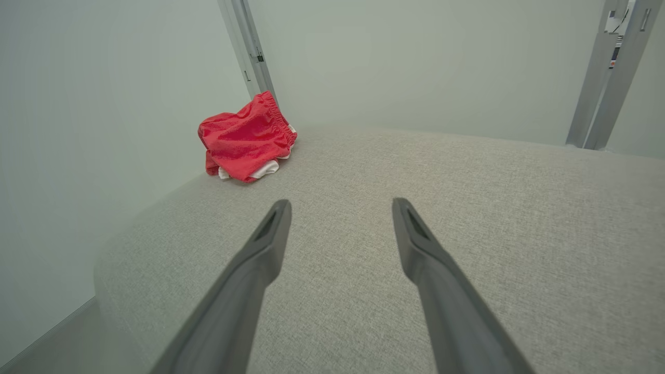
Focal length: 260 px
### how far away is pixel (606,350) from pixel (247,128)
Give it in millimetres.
My estimate is 454 mm.

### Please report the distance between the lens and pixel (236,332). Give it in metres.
I'd say 0.060 m.

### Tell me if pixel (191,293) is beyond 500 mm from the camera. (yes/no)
no

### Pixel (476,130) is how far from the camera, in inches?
It's about 26.1 in away.

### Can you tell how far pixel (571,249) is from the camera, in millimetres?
Depth: 198 mm.

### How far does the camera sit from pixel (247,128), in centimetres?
Around 42.0 cm.

